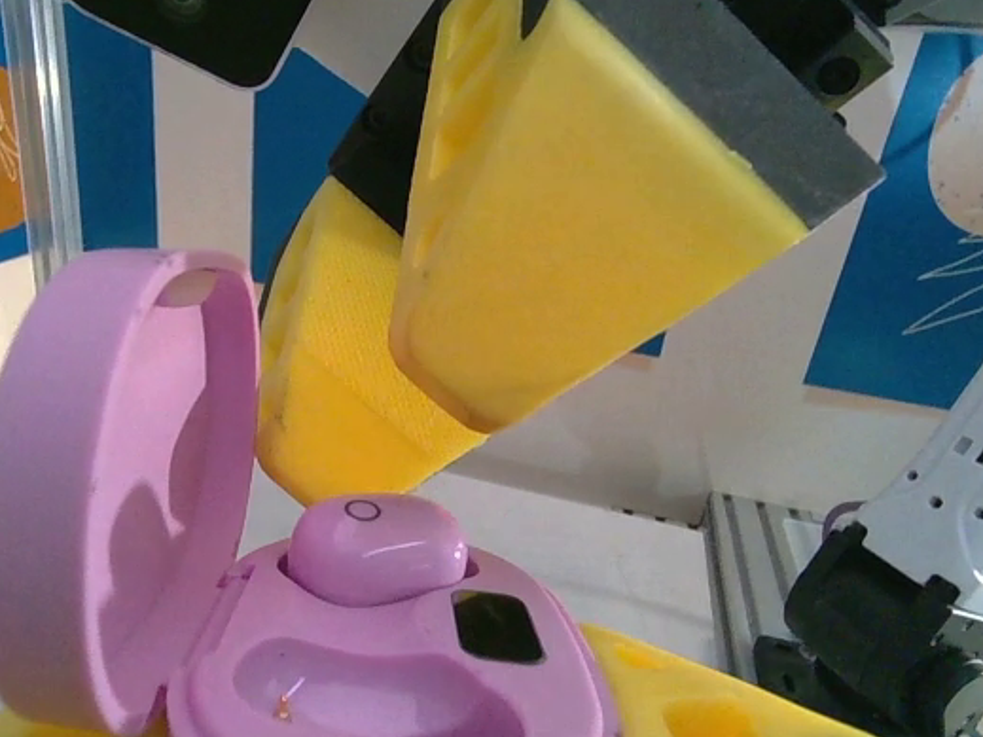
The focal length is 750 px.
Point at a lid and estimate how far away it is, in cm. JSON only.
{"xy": [82, 603], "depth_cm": 5.0}
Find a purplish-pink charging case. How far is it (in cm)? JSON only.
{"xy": [144, 476], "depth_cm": 7.8}
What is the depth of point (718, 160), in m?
0.069
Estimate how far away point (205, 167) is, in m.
0.759
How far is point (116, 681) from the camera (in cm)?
6.1
